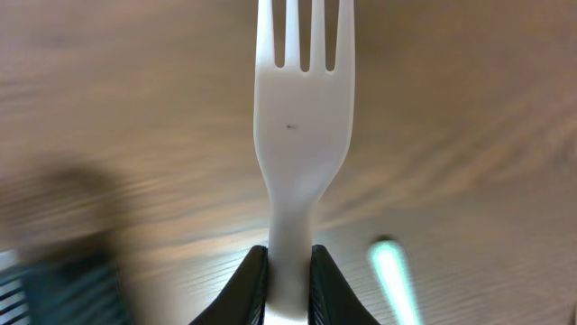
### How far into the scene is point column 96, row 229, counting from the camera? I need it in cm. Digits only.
29.1

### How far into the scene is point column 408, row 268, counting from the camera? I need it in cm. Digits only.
26.2

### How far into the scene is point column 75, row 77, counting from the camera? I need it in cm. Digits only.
28.3

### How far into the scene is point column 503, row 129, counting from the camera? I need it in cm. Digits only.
24.7

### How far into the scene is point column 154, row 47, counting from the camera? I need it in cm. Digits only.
27.3

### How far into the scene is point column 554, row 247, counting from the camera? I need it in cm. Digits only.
24.8

